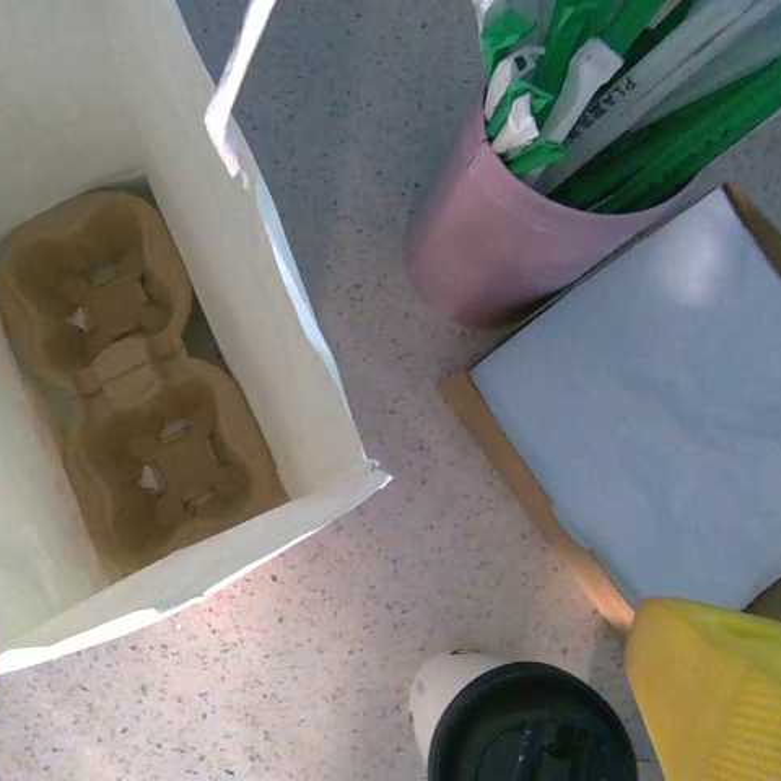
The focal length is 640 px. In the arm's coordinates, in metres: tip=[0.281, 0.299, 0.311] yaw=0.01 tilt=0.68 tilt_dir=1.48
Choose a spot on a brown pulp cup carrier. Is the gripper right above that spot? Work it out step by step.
Brown pulp cup carrier: pixel (170, 462)
Where the gripper would land: (270, 562)
Offset right in the picture ≈ -0.060 m
Offset up in the picture ≈ 0.059 m
Picture right, in the arm's axes = (cos(yaw), sin(yaw)) = (cos(0.01), sin(0.01)) = (1.000, 0.010)
Picture up, in the arm's axes = (-sin(yaw), cos(yaw)) = (-0.010, 1.000)
Move = offset right × picture right + offset up × picture up = -0.060 × (1.000, 0.010) + 0.059 × (-0.010, 1.000) = (-0.061, 0.058) m
Target = tip + move = (0.281, 0.299) + (-0.061, 0.058) = (0.220, 0.357) m
Length of the move = √((-0.061)² + 0.058²) = 0.084 m
Lined up (within 0.02 m)? 0.084 ≥ 0.02, so no
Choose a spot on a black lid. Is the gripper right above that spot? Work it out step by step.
Black lid: pixel (527, 723)
Where the gripper would land: (270, 562)
Offset right in the picture ≈ 0.101 m
Offset up in the picture ≈ -0.061 m
Picture right, in the arm's axes = (cos(yaw), sin(yaw)) = (cos(0.01), sin(0.01)) = (1.000, 0.010)
Picture up, in the arm's axes = (-sin(yaw), cos(yaw)) = (-0.010, 1.000)
Move = offset right × picture right + offset up × picture up = 0.101 × (1.000, 0.010) + (-0.061) × (-0.010, 1.000) = (0.102, -0.060) m
Target = tip + move = (0.281, 0.299) + (0.102, -0.060) = (0.383, 0.239) m
Length of the move = √(0.102² + (-0.060)²) = 0.118 m
Lined up (within 0.02 m)? 0.118 ≥ 0.02, so no
